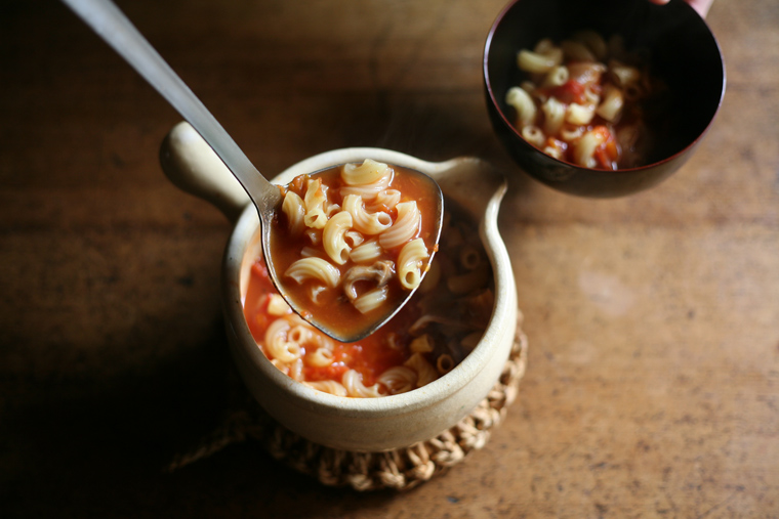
> What is the longest dimension of the woven straw trivet? I need it in inches. Tell me briefly.
Roughly 7.5 in at its longest.
> Looking at the white ceramic pot @ (315, 402), how wide is it? I need it in inches. Tell me briefly.
The white ceramic pot @ (315, 402): about 6.4 in.
> Which one is less deep in the scene, the woven straw trivet or the white ceramic pot @ (315, 402)? Tell me briefly.
Going with the white ceramic pot.
> From the woven straw trivet @ (371, 463), how far is the white ceramic pot @ (315, 402)? I need it in inches. Tell me briefly.
Somewhere around 3.8 in.
